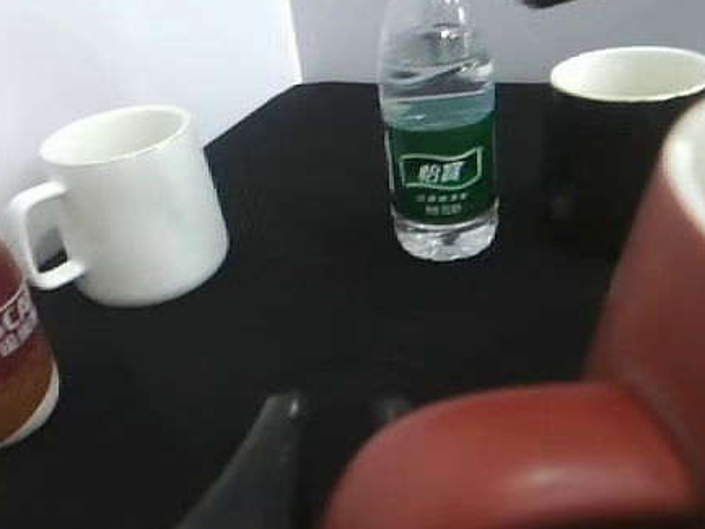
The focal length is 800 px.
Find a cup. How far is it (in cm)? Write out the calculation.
Position in the image: (129, 186)
Edge pixels: (16, 242), (212, 183)
Span in pixels = √((212 − 16)² + (242 − 183)²) = 205 px
True span ≈ 11.0 cm
Distance from the camera = focal length × true span ÷ span in pixels = 800 × 11.0 ÷ 205 = 42.9 cm
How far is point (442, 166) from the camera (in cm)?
42.0
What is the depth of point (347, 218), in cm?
50.3
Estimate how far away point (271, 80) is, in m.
0.725
